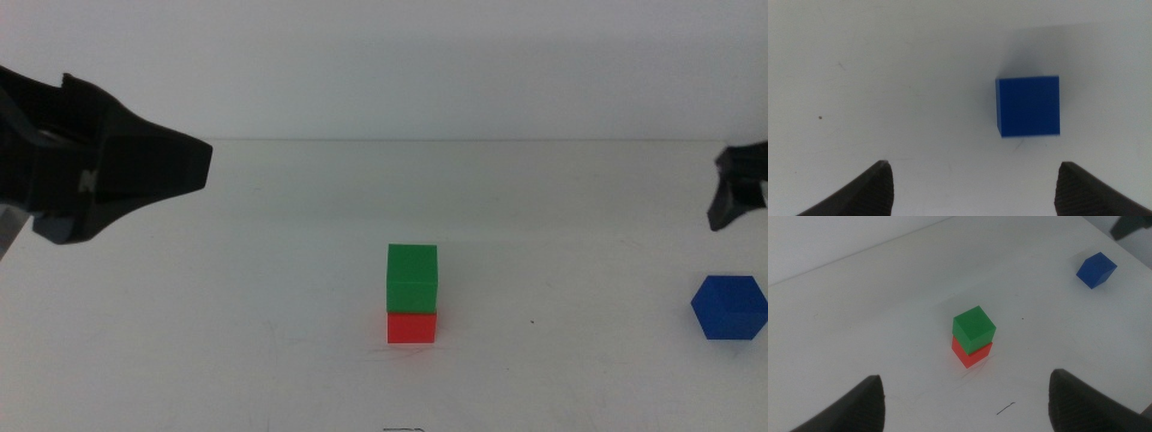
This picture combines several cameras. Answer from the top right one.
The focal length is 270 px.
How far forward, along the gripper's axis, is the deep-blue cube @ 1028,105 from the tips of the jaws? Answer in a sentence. The forward offset of the deep-blue cube @ 1028,105 from the gripper's fingertips along the gripper's axis is 117 mm.
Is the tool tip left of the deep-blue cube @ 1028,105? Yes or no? Yes.
